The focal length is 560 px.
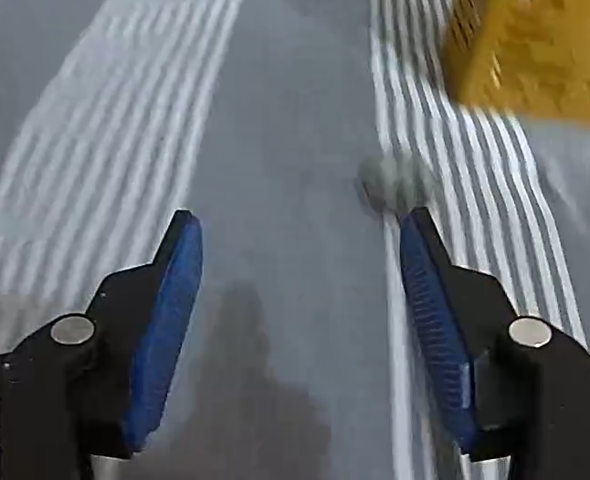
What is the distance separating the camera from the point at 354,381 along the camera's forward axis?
20.3cm

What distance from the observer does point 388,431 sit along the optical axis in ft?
0.630

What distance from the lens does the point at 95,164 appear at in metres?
0.252

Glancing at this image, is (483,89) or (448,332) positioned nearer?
(448,332)

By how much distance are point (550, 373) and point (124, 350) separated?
0.062 meters

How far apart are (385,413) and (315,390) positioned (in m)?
0.026

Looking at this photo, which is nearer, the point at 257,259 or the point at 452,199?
the point at 257,259

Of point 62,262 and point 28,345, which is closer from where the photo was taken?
point 28,345

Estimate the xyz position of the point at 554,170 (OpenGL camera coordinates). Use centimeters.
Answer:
(14.0, 3.1, -28.1)

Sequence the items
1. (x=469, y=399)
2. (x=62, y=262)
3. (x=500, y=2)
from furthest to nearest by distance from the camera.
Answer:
(x=500, y=2)
(x=62, y=262)
(x=469, y=399)

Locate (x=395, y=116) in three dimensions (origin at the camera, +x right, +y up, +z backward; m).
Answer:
(0.055, 0.066, -0.299)

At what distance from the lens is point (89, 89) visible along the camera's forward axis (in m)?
0.284

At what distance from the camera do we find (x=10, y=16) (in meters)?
0.319

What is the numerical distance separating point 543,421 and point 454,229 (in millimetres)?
193

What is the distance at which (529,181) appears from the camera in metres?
0.279

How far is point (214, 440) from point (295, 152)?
5.77 inches

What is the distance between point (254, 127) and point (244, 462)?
166 millimetres

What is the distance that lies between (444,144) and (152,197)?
15.1cm

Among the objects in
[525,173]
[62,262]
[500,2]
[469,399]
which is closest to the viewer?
[469,399]

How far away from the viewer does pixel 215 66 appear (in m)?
0.309

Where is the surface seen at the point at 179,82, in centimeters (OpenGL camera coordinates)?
(-6.4, 8.4, -29.6)

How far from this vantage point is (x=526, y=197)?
269 mm

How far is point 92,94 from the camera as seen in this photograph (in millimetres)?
282
